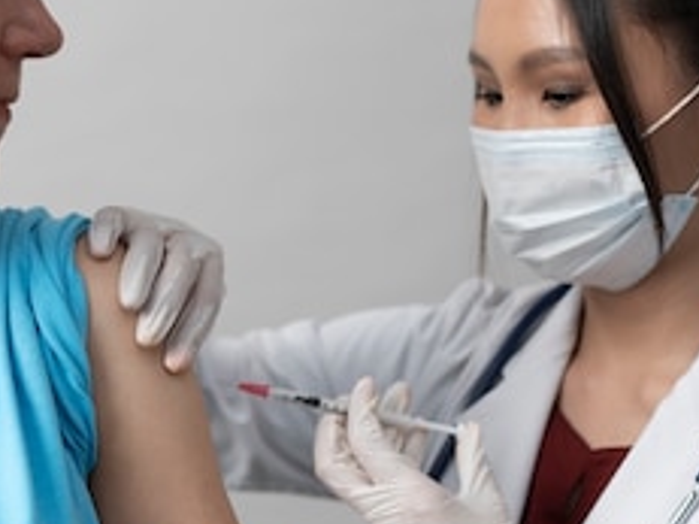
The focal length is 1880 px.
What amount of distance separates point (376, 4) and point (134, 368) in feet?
4.23

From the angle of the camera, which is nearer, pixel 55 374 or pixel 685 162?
pixel 55 374

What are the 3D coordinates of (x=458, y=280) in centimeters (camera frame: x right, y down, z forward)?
(15, 3, 261)

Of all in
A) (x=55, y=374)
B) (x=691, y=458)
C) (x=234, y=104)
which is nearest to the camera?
(x=55, y=374)

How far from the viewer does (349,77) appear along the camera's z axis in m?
2.57

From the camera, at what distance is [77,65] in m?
2.53

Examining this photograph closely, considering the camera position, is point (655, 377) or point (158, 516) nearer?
point (158, 516)

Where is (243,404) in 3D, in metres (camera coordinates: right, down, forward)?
(-0.11, 0.15, 1.97)

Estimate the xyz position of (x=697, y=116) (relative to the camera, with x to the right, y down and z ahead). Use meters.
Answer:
(0.30, -0.13, 1.68)

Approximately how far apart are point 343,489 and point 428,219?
984 mm

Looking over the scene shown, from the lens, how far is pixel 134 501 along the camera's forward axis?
53.0 inches

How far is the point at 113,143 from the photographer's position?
255 cm

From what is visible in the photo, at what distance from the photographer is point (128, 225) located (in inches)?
57.1

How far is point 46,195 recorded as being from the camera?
8.33 feet

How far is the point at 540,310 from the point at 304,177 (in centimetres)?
71

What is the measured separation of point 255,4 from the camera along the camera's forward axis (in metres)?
2.55

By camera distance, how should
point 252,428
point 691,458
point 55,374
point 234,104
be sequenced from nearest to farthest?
point 55,374 → point 691,458 → point 252,428 → point 234,104

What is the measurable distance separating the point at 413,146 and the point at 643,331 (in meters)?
0.85

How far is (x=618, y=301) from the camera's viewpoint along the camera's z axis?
71.3 inches

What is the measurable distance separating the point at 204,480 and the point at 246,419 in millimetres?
602

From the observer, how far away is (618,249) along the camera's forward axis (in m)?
1.69

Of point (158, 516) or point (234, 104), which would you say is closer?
point (158, 516)

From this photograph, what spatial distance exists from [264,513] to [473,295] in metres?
0.77
